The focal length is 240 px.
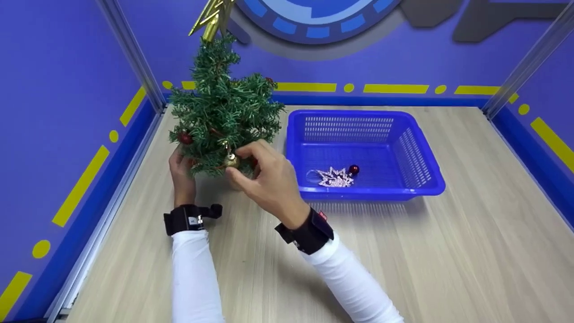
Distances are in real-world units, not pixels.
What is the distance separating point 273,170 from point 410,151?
455 mm

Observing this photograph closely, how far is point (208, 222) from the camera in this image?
576 millimetres

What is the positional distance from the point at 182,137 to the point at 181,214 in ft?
0.54

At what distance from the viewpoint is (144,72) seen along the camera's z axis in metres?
0.77

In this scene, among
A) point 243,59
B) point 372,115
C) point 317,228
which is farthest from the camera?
point 243,59

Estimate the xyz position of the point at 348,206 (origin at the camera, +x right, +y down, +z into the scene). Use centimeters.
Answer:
(16.4, 12.4, 60.3)

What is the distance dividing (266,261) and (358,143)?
433 mm

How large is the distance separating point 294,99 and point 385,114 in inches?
12.43

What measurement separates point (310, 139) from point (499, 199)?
512mm

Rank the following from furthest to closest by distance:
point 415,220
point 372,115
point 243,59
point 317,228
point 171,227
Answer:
point 243,59 > point 372,115 > point 415,220 > point 171,227 > point 317,228

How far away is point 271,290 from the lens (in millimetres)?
488

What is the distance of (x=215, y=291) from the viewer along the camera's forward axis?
437 millimetres

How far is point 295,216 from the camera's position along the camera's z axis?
373 mm

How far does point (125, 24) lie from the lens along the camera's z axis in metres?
0.67

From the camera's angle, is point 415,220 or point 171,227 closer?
point 171,227

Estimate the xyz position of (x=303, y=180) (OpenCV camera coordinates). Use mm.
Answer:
(55, 64, 642)

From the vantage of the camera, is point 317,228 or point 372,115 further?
point 372,115

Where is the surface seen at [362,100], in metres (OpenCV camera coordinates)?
(0.283, -0.205, 0.858)

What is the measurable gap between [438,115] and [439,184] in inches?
16.08

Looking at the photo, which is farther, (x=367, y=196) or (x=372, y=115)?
(x=372, y=115)

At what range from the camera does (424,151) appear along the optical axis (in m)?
0.59

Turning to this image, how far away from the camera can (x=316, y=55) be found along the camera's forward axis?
2.497 ft

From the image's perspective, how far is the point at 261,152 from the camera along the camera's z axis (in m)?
0.38
